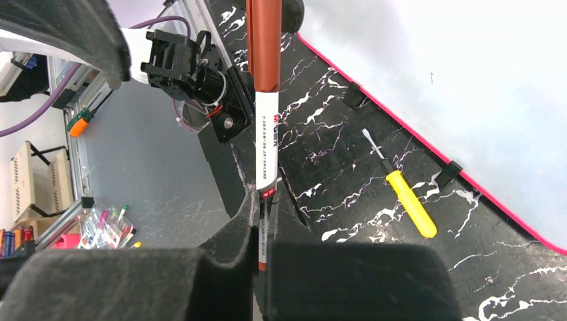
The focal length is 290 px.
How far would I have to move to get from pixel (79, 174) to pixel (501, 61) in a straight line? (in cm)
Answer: Around 91.6 centimetres.
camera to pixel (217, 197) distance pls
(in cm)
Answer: 50.0 centimetres, roughly.
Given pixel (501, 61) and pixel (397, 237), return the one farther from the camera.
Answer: The more distant is pixel (397, 237).
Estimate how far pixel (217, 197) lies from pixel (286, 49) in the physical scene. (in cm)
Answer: About 27.4 centimetres, straight-line.
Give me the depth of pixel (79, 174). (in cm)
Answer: About 77.5 centimetres from the camera.
